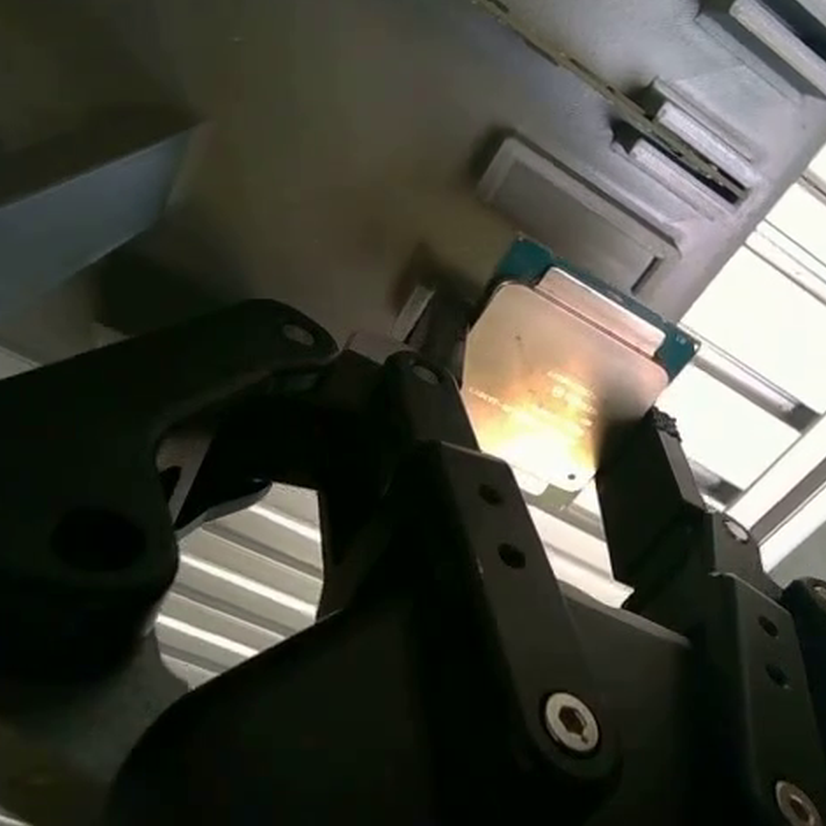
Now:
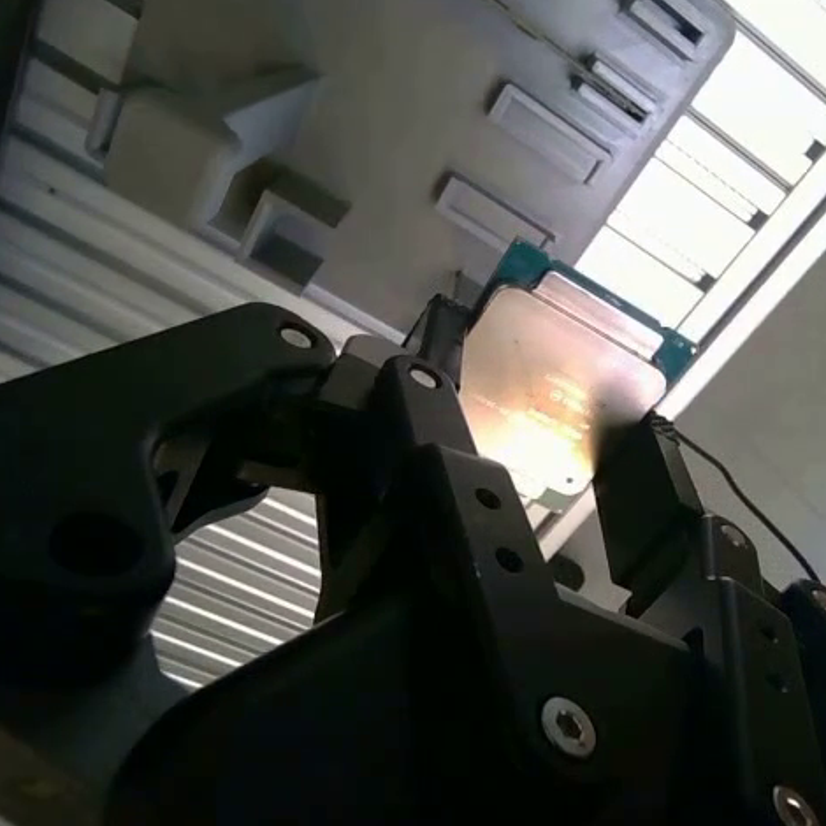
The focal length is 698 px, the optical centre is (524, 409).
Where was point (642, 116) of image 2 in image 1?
[737, 193]
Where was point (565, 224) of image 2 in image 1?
hidden
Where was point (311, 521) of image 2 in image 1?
hidden
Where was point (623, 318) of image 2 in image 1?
moved
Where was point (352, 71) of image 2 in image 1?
[251, 115]
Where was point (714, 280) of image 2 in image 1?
[818, 415]
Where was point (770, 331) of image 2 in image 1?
hidden
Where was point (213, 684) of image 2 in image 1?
on the gripper
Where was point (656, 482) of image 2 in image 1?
on the gripper
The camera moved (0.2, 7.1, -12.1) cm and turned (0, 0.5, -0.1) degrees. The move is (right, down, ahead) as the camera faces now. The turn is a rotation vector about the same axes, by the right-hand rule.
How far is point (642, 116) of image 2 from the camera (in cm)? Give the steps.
Same point in image 1: (737, 193)
Lens distortion: small
Corrected for the turn = (737, 193) rotated by (0, -0.5, 0.1) degrees = (731, 194)
Disparity in x = 731 - 642 = 89 px
Pixels from centre = 731 - 524 = 207 px
Depth = (focal length · move right - pixels from centre · move ahead) / disparity = (698 · 0.2 - 207 · (-12.1)) / 89 = (139.6 - (-2504.7)) / 89 = 2644.3 / 89 = 29.7 cm
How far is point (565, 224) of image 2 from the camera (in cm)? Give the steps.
Same point in image 1: hidden, so can't triangulate
Estimated depth ≈ 33.9 cm
